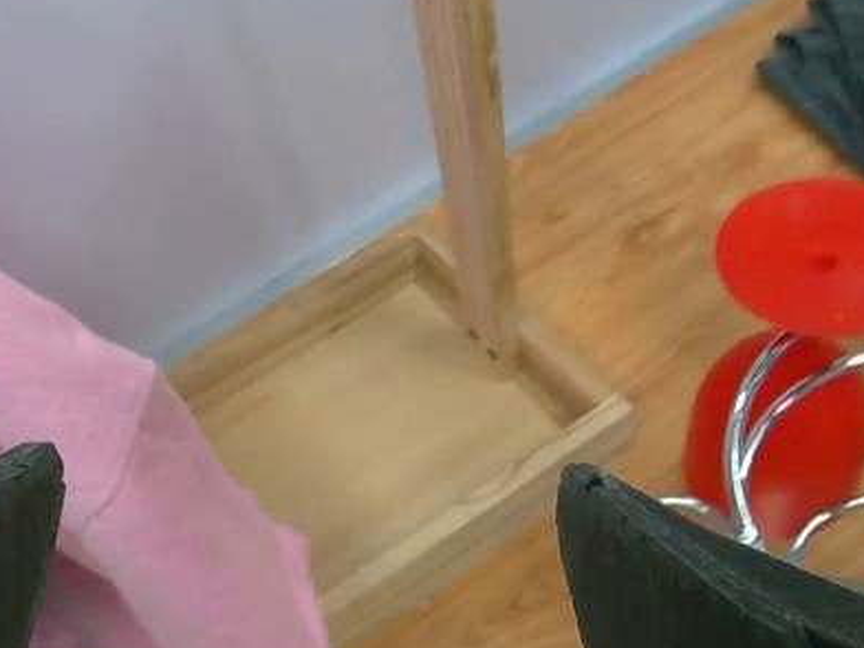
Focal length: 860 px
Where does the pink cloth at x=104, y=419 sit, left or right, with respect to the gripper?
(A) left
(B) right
A
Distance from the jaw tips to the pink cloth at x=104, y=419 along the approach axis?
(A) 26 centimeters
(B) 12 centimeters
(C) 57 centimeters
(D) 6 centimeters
D
